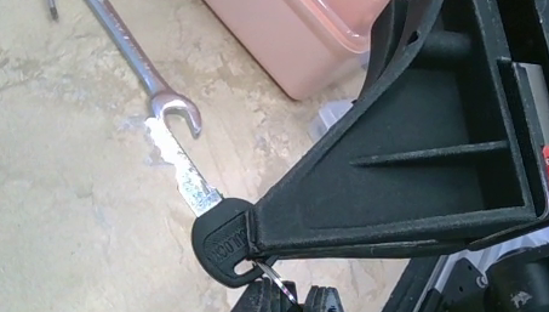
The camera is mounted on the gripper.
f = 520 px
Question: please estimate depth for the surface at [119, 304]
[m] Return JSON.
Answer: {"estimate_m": 0.372}

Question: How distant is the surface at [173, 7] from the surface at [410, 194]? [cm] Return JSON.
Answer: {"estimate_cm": 48.0}

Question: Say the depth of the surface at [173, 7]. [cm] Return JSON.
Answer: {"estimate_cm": 58.0}

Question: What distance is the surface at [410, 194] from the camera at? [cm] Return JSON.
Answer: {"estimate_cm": 15.4}

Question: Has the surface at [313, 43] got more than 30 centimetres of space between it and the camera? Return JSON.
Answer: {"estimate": true}

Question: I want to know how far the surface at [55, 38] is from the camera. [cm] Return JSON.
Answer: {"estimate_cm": 47.7}

